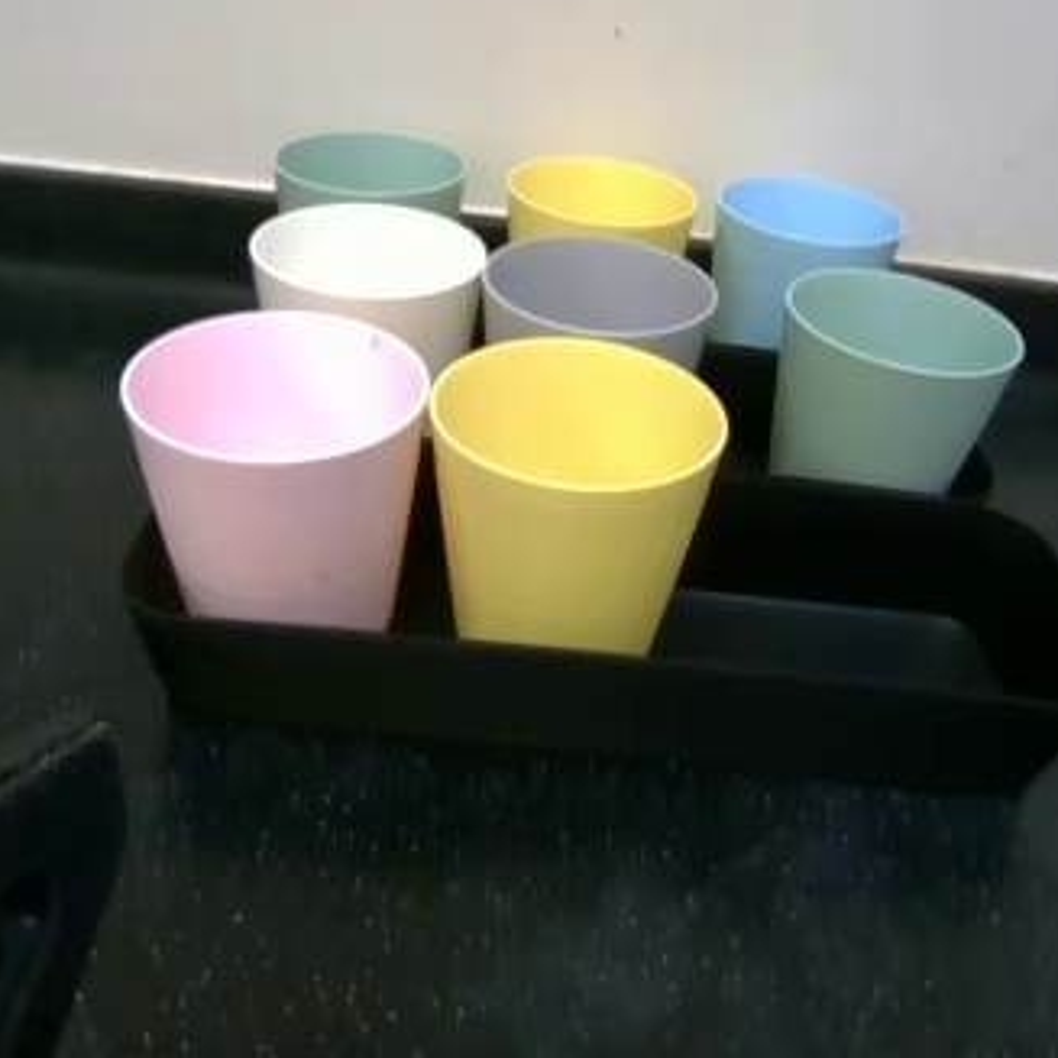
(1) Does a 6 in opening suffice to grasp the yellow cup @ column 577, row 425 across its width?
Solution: Yes
